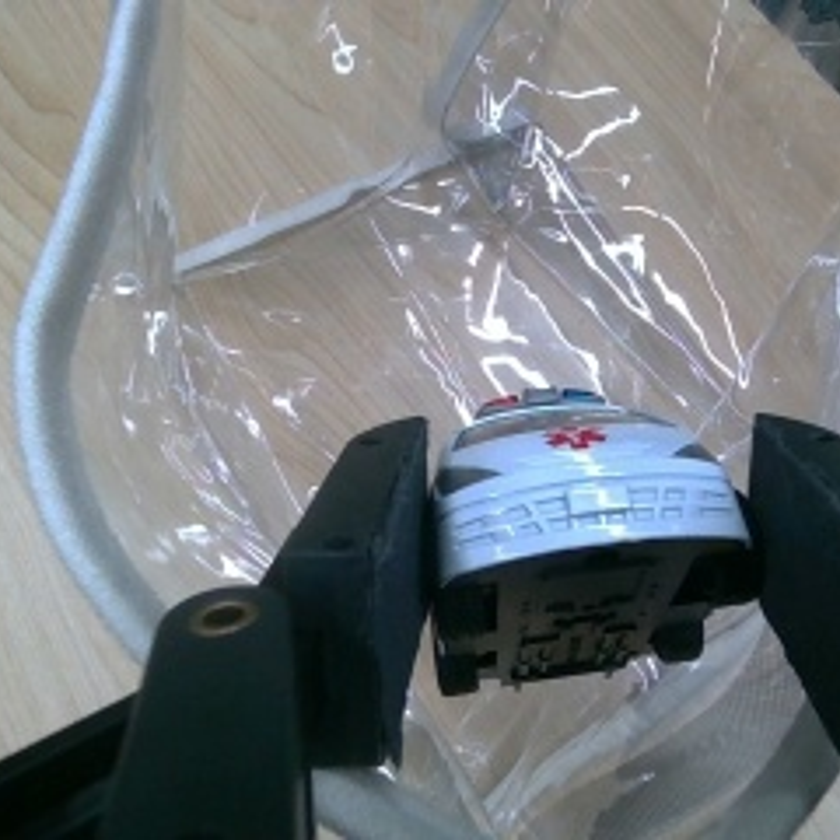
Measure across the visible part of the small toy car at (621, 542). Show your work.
Physical size ≈ 3.7 cm
Edges: (439, 542), (747, 542)
Size in the image = 747 - 439 = 308 px
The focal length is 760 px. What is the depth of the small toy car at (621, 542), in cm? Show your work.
Distance = focal length * physical size / size in the image = 760 * 3.7 / 308 = 9.1 cm
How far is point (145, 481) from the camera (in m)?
0.273
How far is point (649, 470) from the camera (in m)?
0.091
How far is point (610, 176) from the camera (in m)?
0.352
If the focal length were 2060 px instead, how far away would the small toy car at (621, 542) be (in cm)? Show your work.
Distance = focal length * physical size / size in the image = 2060 * 3.7 / 308 = 24.7 cm
